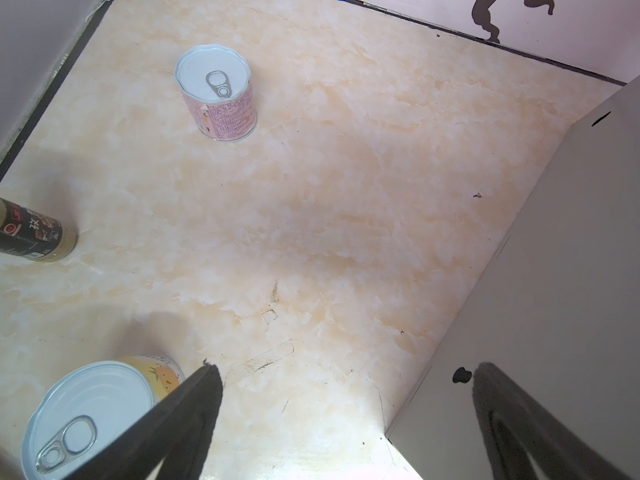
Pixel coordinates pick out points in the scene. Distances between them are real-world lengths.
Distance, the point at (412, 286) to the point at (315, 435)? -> About 17.0cm.
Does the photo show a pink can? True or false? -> True.
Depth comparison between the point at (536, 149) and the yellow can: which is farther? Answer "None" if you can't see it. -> the point at (536, 149)
